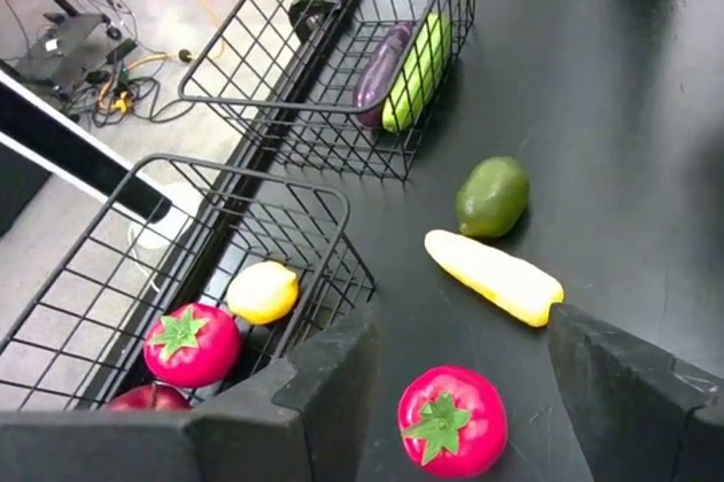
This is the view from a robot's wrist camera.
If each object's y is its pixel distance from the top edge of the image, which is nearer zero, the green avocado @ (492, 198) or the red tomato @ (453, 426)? the green avocado
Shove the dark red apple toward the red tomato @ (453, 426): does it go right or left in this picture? right
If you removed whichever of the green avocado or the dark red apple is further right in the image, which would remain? the dark red apple
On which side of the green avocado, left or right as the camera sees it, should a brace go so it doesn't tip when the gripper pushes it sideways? right
